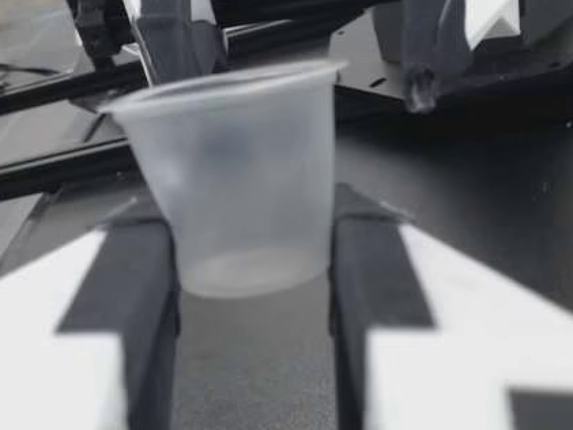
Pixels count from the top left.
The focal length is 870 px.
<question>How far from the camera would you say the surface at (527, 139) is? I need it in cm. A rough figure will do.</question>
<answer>That's 49 centimeters.</answer>
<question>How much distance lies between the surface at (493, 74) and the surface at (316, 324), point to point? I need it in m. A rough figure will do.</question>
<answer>About 0.19 meters.</answer>
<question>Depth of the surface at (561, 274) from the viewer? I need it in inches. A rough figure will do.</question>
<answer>Estimated at 15 inches.</answer>
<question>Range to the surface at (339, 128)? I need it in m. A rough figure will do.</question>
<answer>About 0.57 meters.</answer>
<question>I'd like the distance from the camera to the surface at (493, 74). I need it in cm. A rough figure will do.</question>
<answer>It's roughly 49 centimeters from the lens.</answer>
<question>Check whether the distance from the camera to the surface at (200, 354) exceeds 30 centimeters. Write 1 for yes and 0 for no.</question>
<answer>1</answer>
